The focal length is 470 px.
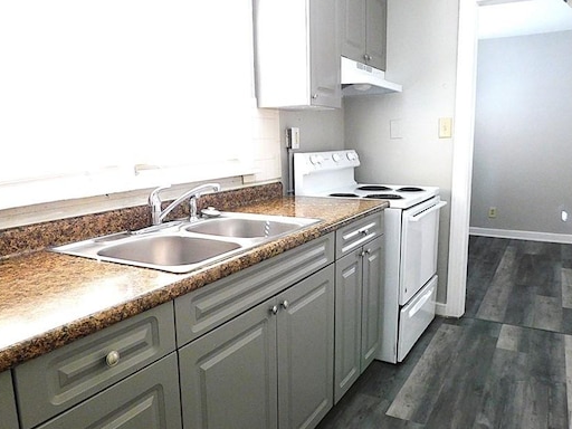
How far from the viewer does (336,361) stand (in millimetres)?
1991

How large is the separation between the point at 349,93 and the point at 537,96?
3116 mm

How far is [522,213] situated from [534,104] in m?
1.20

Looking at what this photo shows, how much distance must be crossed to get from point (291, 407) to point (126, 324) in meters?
0.89

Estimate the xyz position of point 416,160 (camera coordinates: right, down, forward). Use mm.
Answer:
(863, -358, 3121)

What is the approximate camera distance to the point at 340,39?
2490mm

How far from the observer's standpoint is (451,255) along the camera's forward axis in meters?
3.07

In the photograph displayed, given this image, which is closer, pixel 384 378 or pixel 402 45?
pixel 384 378

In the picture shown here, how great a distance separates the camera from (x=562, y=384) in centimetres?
229

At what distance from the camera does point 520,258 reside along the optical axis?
457 centimetres

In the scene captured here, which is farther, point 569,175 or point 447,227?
point 569,175

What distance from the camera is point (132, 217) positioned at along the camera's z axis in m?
1.74

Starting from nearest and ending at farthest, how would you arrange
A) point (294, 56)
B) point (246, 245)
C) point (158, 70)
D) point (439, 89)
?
point (246, 245) → point (158, 70) → point (294, 56) → point (439, 89)

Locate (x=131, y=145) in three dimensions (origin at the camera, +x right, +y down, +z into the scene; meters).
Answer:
(-0.59, -0.26, 1.77)

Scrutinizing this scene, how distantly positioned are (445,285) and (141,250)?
7.29ft

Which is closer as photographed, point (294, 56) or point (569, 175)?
point (294, 56)

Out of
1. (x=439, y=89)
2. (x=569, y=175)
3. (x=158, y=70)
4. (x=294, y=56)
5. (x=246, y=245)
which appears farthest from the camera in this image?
(x=569, y=175)

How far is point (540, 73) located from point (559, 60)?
196 millimetres

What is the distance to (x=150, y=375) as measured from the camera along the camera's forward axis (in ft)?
3.39

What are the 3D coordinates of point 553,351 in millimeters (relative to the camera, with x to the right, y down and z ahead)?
(1523, 781, 2648)

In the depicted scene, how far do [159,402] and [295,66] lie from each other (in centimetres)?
168

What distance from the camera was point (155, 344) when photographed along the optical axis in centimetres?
105

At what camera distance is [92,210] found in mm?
1620
